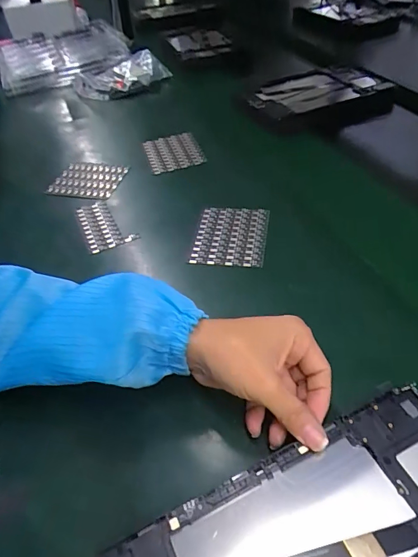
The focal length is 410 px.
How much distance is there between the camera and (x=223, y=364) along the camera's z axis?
276 mm

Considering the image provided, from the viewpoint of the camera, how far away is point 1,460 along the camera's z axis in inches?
12.45

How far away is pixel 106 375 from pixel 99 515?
3.94 inches

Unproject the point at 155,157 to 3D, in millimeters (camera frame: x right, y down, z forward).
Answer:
(-81, -181, 605)

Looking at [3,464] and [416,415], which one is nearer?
[416,415]

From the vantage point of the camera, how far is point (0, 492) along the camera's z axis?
30.1 cm

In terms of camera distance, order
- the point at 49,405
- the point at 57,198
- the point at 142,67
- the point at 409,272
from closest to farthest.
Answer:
the point at 49,405 → the point at 409,272 → the point at 57,198 → the point at 142,67

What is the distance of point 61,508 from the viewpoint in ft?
0.961

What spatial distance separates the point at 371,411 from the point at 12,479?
0.270 meters

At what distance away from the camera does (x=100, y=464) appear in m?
0.311

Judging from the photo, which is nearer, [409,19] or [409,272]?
[409,272]

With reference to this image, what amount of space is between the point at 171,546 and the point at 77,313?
0.166 m

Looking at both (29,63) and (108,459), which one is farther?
(29,63)

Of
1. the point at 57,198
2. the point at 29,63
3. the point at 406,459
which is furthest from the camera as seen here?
the point at 29,63

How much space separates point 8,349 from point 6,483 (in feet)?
0.331

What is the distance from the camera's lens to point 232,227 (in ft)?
1.724

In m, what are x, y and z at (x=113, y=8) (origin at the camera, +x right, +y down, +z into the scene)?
(-0.220, -0.623, 0.935)

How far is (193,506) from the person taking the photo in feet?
0.838

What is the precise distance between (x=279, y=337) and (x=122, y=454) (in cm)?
15.2

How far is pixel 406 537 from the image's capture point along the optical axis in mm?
234

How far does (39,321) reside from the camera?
1.026 feet

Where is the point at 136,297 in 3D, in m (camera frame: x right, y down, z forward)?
(-0.053, 0.014, 0.294)

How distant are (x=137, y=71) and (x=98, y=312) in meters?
0.704
